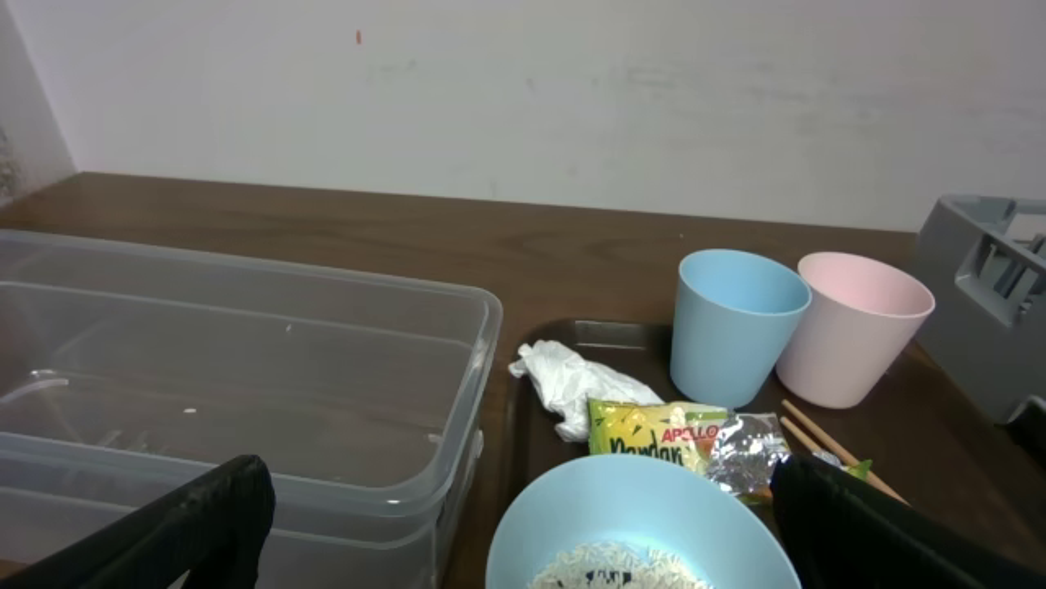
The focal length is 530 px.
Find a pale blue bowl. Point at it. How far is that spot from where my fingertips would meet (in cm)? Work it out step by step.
Where the fingertips would meet: at (521, 483), depth ≈ 9.5 cm
Pale blue bowl: at (630, 499), depth ≈ 24.3 cm
Forward = object depth - fingertip depth = 24.3 - 9.5 = 14.8 cm
Right of the fingertips ≈ 4.8 cm
Down from the fingertips ≈ 6.0 cm
Straight-line distance = √(forward² + right² + down²) = √(14.8² + 4.8² + 6.0²) = 16.7 cm
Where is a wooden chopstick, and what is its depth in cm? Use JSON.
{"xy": [811, 426], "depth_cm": 32.6}
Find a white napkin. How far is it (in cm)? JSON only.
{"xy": [572, 378], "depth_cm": 31.8}
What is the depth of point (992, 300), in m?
0.365
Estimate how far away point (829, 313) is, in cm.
30.9
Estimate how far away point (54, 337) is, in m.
0.327
